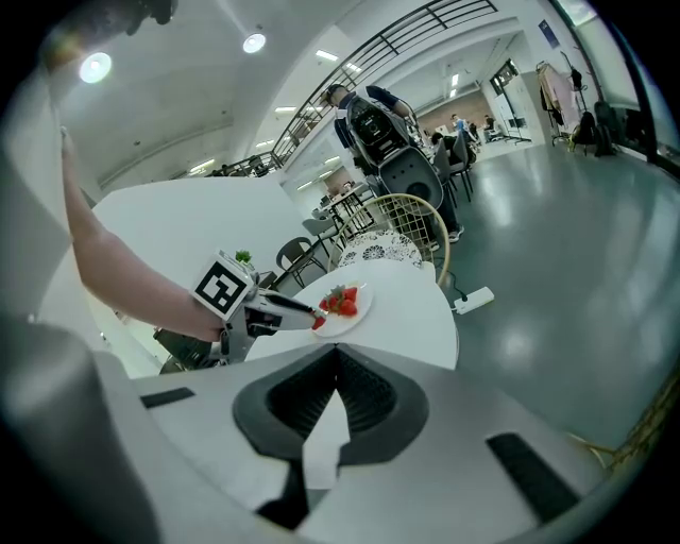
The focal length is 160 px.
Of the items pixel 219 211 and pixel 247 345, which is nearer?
pixel 247 345

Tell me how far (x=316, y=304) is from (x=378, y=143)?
3.501 ft

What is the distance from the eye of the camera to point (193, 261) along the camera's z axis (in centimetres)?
222.6

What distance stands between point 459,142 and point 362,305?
6.894 ft

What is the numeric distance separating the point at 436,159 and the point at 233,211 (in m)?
3.451

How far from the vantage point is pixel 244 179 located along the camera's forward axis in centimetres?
305.4

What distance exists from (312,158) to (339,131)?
4540mm

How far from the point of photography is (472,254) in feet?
3.438

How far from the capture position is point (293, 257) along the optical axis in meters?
2.304

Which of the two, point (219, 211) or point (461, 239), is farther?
point (219, 211)

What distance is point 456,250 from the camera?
118.1cm

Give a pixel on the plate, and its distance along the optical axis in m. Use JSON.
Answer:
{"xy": [360, 309], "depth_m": 0.289}

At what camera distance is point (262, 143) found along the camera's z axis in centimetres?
451.3

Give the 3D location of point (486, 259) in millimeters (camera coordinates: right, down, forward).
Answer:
(1060, -81, 926)

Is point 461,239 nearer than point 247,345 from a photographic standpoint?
No

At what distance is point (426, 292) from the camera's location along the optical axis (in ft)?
0.783

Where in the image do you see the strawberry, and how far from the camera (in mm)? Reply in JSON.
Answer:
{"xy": [317, 322], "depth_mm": 302}

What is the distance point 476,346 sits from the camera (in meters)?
0.598

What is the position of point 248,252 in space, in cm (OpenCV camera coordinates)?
(-87.6, -17.8, 140.8)
